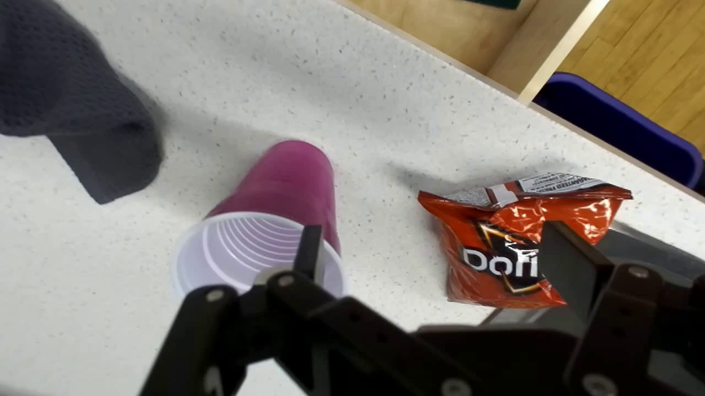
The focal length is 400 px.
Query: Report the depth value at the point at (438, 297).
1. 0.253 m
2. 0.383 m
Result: 2. 0.383 m
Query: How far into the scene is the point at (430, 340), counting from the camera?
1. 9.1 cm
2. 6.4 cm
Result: 1. 9.1 cm
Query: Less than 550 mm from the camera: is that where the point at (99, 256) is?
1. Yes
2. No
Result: 1. Yes
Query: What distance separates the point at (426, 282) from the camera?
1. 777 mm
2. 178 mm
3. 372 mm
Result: 3. 372 mm
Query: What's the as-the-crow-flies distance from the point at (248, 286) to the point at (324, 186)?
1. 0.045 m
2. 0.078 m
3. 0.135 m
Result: 2. 0.078 m
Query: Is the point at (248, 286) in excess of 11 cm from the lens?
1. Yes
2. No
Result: 1. Yes
